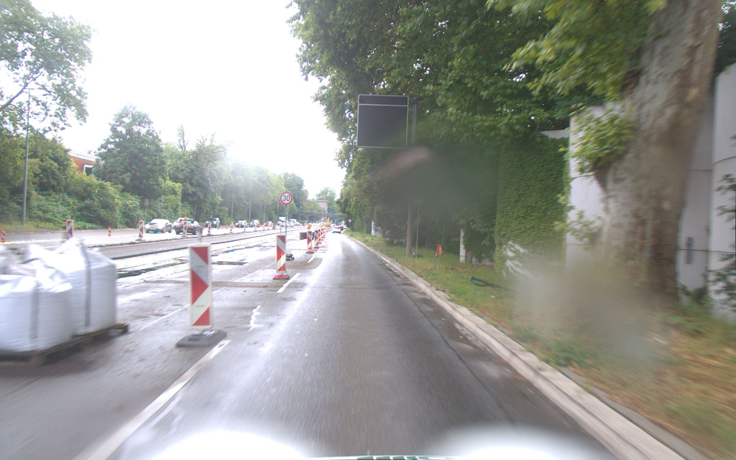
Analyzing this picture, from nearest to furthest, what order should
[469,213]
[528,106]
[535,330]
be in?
[535,330] < [528,106] < [469,213]

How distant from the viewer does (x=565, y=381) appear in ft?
18.9

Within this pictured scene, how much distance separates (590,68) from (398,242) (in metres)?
32.7

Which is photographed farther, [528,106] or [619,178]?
[528,106]

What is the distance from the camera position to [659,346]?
6766mm

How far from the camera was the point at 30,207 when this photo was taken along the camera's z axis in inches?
2006

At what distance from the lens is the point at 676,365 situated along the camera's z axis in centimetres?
599

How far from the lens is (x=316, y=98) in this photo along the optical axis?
1420 inches

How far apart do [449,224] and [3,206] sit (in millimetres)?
35280

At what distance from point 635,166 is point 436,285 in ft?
24.3

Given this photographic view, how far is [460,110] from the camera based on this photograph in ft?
70.4

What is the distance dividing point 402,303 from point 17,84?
34.4 metres

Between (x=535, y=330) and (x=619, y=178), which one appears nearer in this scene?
(x=535, y=330)

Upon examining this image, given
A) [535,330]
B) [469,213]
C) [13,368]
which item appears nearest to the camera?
[13,368]

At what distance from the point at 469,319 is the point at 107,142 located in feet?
244

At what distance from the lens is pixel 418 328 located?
383 inches

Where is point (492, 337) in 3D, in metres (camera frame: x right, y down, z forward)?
(1.59, 1.43, 8.33)

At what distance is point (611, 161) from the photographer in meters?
8.99

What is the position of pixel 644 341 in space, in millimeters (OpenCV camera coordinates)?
(3086, 1250, 7053)

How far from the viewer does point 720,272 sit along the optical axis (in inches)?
371

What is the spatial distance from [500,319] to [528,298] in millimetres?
1862

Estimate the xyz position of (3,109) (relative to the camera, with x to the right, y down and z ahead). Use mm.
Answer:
(-24648, -7401, 41132)

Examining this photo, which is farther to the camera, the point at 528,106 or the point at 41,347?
the point at 528,106
